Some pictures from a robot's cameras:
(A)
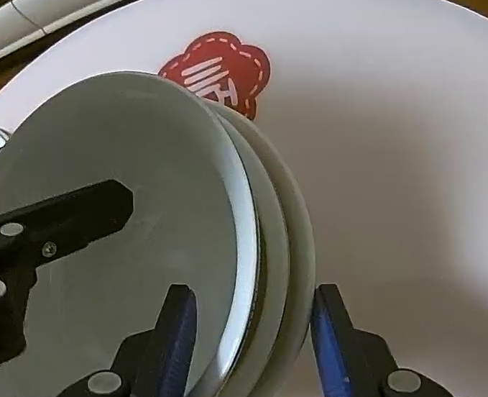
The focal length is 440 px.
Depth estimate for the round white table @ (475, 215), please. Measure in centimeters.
The picture puts the round white table @ (475, 215) at a depth of 16.3 cm.

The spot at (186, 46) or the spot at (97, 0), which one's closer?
Checking the spot at (97, 0) against the spot at (186, 46), the one with less depth is the spot at (186, 46).

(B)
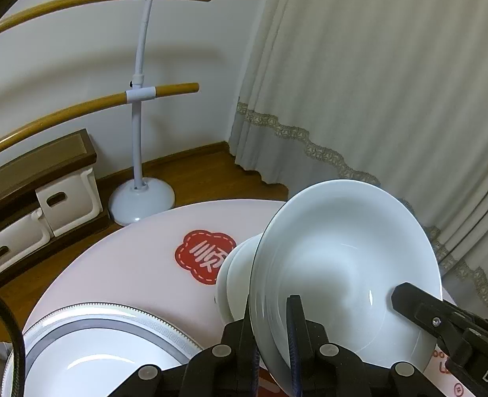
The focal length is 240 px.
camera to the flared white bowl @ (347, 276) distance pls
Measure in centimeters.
The camera is separated from the flared white bowl @ (347, 276) by 14.7 cm.

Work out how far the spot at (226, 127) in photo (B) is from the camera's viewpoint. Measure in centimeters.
The spot at (226, 127) in photo (B) has a depth from the camera of 200.2 cm.

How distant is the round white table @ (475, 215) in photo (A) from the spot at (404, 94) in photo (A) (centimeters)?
Between the spot at (404, 94) in photo (A) and the round white table @ (475, 215) in photo (A), the distance is 6.4 cm.

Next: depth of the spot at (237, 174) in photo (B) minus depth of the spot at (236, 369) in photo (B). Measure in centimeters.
Relative to the camera, the spot at (237, 174) in photo (B) is deeper than the spot at (236, 369) in photo (B) by 174.9 cm.

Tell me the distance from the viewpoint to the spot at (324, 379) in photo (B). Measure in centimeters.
The estimated depth of the spot at (324, 379) in photo (B) from the camera is 5.9 cm.

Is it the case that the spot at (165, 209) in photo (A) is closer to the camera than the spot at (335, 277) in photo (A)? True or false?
true

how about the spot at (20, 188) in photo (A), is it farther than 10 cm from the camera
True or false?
true

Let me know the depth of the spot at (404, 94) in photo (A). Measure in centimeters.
The spot at (404, 94) in photo (A) lies at roughly 19.0 cm from the camera.

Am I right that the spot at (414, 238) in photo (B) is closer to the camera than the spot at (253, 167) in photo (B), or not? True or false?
true

